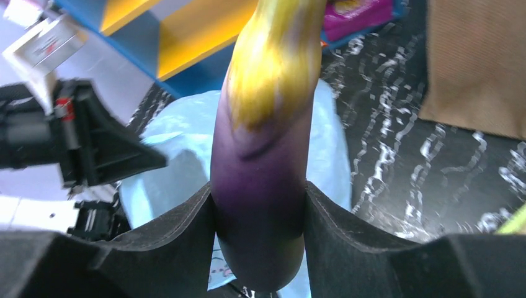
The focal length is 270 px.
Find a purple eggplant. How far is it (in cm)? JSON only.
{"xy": [260, 148], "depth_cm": 9.7}
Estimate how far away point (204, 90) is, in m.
0.69
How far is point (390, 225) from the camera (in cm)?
39.7
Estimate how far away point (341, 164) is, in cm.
35.2
